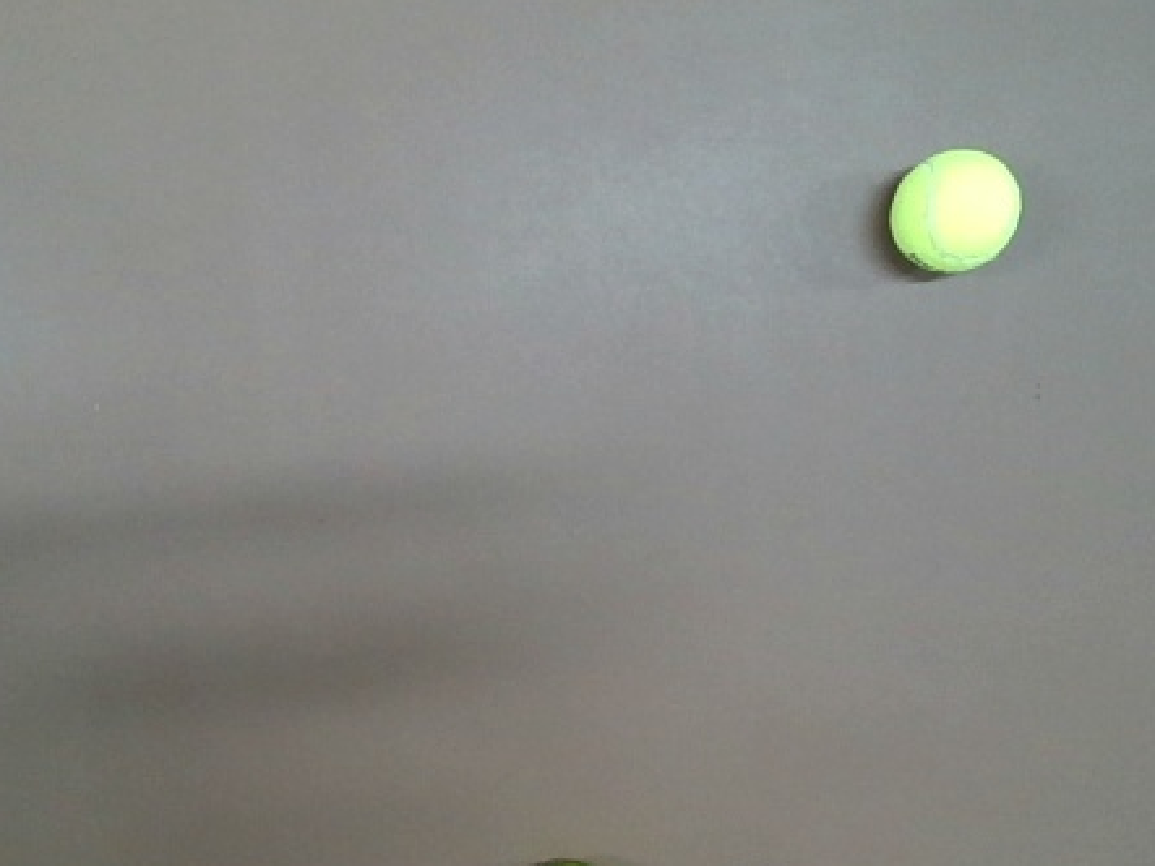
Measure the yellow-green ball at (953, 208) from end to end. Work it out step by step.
Physical size ≈ 6.5 cm
Opposite edges: (928, 158), (982, 265)
Size in pixels = √((982 - 928)² + (265 - 158)²) = 120 px
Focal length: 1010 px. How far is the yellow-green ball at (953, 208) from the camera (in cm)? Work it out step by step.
Depth = focal length × physical size / size in pixels = 1010 × 6.5 / 120 = 54.7 cm
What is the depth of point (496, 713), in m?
0.659
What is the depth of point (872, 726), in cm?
65.6
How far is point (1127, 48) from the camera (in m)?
0.569
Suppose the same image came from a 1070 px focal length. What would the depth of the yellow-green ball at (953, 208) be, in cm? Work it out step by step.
Depth = focal length × physical size / size in pixels = 1070 × 6.5 / 120 = 58.0 cm
